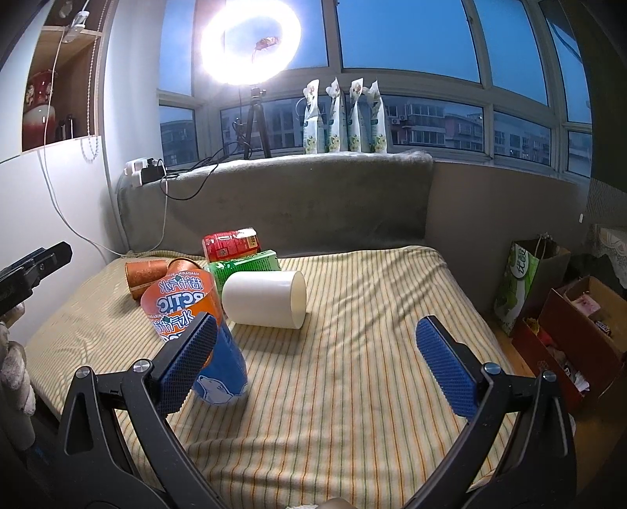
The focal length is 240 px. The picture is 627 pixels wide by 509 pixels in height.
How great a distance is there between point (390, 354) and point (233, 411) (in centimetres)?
17.2

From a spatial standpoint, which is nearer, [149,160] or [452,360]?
[452,360]

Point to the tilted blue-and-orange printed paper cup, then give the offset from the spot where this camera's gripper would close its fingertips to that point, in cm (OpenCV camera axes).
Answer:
(227, 359), offset (-7.2, 5.4, 4.2)

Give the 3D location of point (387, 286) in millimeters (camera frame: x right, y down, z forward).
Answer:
(110, 59, 349)

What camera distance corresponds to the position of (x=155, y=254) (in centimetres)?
54.6

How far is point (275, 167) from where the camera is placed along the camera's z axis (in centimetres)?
47.5

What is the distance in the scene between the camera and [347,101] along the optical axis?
56.9cm

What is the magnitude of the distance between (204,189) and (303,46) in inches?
40.92

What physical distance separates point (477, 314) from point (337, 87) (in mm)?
617

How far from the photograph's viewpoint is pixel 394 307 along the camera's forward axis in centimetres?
30.3

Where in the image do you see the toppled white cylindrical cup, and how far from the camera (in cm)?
[263, 300], 26.5 cm

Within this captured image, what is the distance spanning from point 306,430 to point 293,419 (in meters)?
0.016

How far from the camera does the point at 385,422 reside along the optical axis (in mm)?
162

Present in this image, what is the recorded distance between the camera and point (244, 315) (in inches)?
10.90

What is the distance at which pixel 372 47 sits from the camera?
0.930 m

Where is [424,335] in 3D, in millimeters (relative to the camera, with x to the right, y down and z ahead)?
(50, 40, 96)

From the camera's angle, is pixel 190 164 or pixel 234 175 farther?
pixel 190 164

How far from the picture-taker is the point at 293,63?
98.6 cm

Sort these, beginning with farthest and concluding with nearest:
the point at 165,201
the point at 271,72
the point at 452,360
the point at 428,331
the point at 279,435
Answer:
1. the point at 165,201
2. the point at 271,72
3. the point at 279,435
4. the point at 428,331
5. the point at 452,360

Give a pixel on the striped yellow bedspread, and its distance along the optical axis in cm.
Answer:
[353, 372], 22.0 cm
